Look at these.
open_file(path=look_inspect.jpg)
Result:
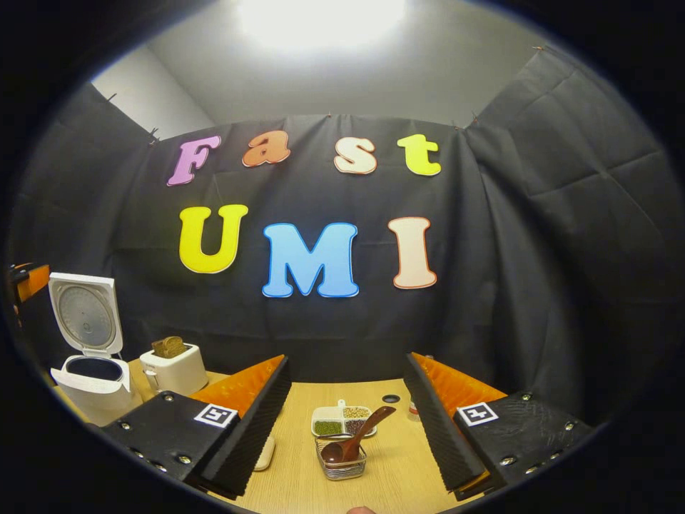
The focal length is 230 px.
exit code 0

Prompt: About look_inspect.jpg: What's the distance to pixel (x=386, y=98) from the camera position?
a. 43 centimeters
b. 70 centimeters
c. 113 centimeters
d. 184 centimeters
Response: d

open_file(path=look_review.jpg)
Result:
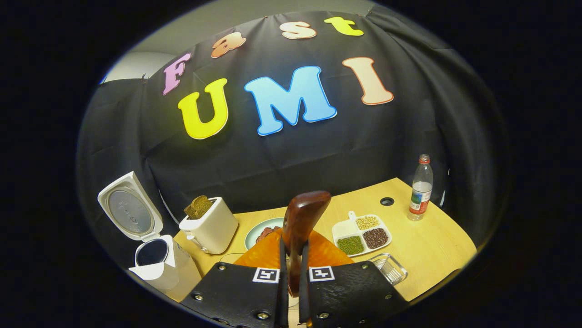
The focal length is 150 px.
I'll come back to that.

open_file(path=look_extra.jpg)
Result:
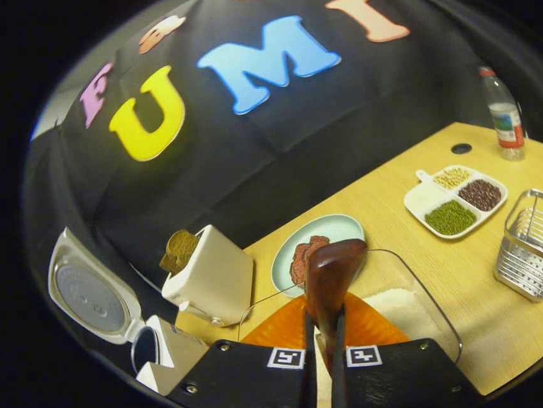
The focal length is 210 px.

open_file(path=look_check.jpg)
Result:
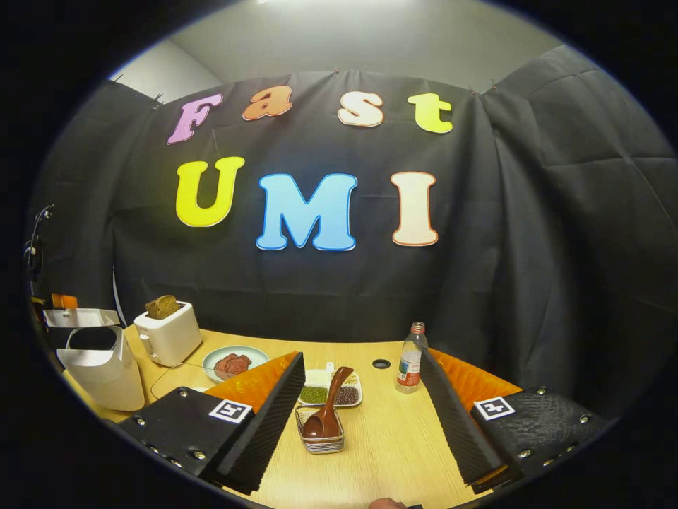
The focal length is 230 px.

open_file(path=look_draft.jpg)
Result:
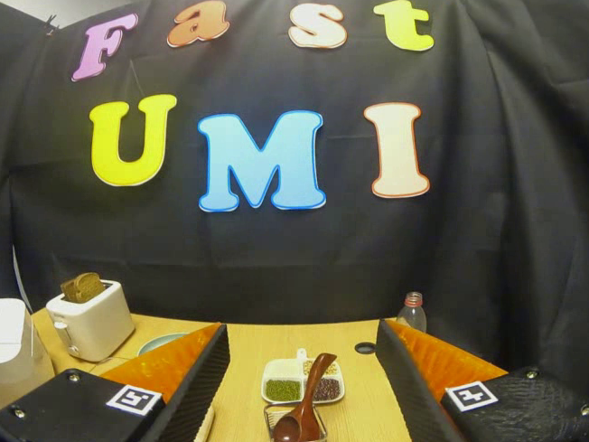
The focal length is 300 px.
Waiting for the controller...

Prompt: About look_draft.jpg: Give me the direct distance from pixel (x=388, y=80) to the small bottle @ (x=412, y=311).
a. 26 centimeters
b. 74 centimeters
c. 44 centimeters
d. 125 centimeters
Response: b

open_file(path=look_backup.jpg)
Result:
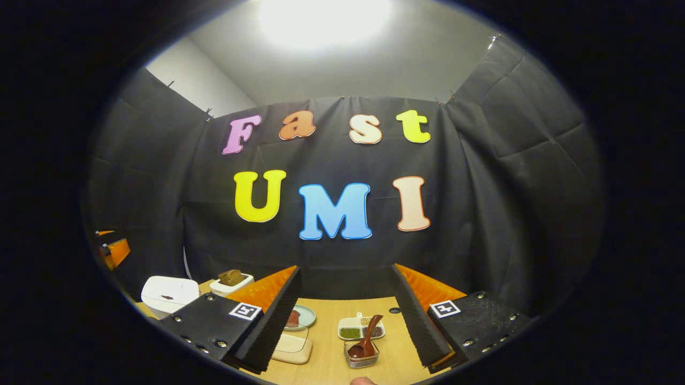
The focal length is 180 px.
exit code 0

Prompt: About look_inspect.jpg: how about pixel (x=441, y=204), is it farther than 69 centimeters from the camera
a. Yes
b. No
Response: a

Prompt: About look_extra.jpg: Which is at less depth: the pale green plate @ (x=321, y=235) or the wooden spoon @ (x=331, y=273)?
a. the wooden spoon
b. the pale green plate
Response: a

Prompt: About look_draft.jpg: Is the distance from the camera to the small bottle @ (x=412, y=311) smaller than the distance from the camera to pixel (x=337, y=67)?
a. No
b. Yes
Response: b

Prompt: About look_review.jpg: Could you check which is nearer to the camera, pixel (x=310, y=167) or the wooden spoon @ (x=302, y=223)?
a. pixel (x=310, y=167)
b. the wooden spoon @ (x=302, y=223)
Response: b

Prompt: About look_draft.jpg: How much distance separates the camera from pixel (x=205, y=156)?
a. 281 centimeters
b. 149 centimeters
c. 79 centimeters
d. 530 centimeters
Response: c

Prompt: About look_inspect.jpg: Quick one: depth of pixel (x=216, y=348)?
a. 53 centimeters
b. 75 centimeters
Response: b

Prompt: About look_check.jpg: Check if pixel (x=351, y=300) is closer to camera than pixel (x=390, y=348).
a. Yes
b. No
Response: b

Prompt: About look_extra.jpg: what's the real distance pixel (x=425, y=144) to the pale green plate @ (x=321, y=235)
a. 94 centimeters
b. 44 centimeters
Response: b

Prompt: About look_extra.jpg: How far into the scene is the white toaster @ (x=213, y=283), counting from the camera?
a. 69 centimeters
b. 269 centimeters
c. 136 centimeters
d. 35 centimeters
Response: d

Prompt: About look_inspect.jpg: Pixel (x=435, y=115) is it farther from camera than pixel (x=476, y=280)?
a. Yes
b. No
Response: a

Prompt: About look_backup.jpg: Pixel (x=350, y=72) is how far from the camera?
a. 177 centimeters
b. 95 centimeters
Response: a

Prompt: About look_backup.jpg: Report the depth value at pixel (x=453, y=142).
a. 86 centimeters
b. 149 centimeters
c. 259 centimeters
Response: a

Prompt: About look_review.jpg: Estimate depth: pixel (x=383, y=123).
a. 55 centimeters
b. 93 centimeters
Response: a

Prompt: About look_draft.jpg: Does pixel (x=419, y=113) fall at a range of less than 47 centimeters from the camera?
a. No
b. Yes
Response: a

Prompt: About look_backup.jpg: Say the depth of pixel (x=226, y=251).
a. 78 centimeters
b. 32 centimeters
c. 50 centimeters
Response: a

